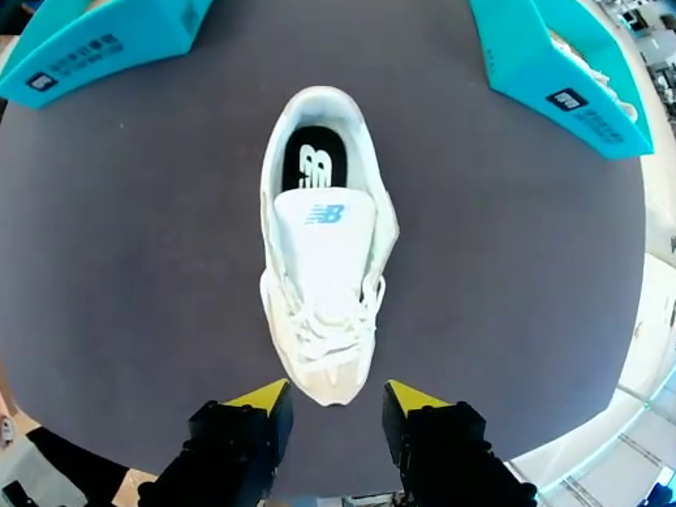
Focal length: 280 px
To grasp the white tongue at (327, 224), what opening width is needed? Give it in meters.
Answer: It's about 0.059 meters across.
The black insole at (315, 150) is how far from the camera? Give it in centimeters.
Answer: 22.5 centimeters or so.
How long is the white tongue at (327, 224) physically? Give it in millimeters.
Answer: Best guess, 98 millimeters.
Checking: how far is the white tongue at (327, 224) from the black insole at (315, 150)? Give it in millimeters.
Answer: Just about 89 millimeters.
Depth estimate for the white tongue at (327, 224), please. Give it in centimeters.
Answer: Roughly 18.5 centimeters.
